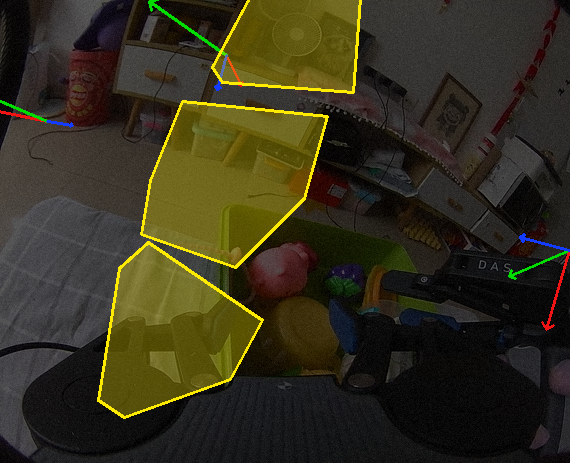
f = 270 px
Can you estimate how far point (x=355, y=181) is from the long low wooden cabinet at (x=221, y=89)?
25.6 inches

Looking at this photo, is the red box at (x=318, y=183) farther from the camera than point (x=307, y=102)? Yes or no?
Yes

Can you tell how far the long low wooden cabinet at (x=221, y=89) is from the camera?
30.3 inches

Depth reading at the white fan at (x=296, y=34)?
29.9 inches

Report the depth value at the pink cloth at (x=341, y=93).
32.6 inches

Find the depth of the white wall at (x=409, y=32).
31.1 inches

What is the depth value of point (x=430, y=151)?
36.5 inches

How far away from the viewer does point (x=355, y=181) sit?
42.6 inches

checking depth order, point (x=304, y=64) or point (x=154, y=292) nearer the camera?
Point (x=154, y=292)

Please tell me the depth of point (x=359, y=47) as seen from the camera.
34.1 inches

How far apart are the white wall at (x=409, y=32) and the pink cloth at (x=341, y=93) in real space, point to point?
20.1 inches

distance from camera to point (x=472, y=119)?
40.3 inches

